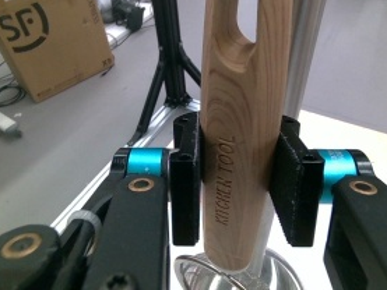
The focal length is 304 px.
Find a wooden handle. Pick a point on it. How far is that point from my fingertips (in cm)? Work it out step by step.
Where the fingertips would meet: at (232, 139), depth ~ 11.2 cm
Wooden handle: at (243, 116), depth ~ 8.7 cm
Forward = object depth - fingertip depth = 8.7 - 11.2 = -2.5 cm
Right of the fingertips ~ 0.1 cm
Down from the fingertips ~ -0.8 cm
Distance = sqrt(forward**2 + right**2 + down**2) = sqrt((-2.5)**2 + 0.1**2 + (-0.8)**2) = 2.6 cm
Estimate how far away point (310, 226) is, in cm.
8.1
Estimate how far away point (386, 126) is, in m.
1.411
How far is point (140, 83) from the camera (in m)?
1.766
